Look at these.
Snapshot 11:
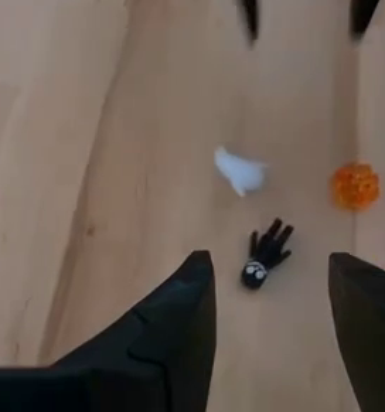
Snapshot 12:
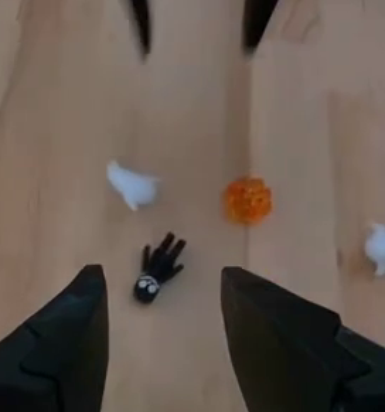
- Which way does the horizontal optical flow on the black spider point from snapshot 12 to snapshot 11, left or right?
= right
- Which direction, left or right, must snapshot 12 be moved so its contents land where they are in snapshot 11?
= right
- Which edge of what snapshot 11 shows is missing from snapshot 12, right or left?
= left
